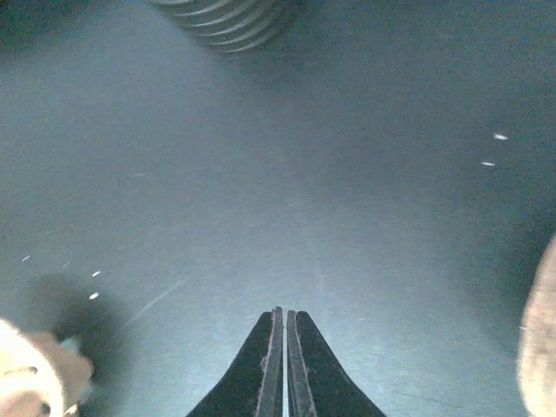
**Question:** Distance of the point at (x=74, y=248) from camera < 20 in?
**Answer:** yep

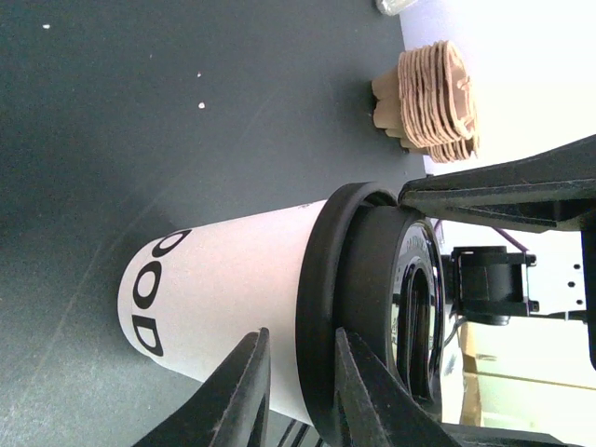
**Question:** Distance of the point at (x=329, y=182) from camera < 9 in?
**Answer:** nope

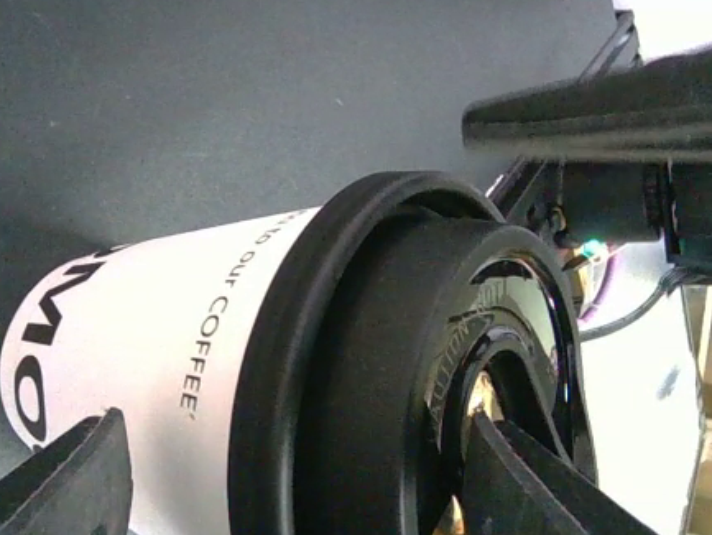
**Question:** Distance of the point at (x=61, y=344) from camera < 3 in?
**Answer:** nope

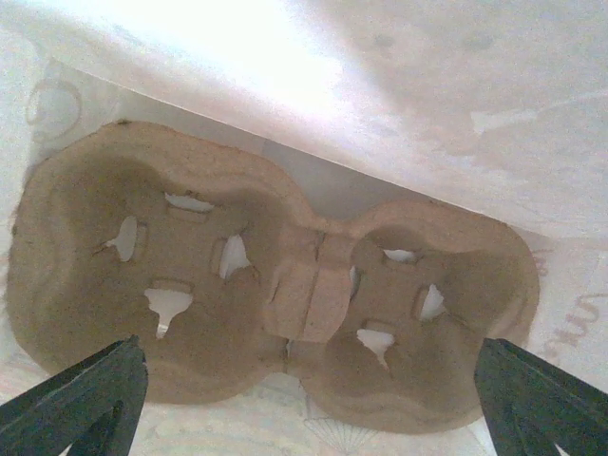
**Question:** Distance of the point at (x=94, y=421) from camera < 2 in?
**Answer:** nope

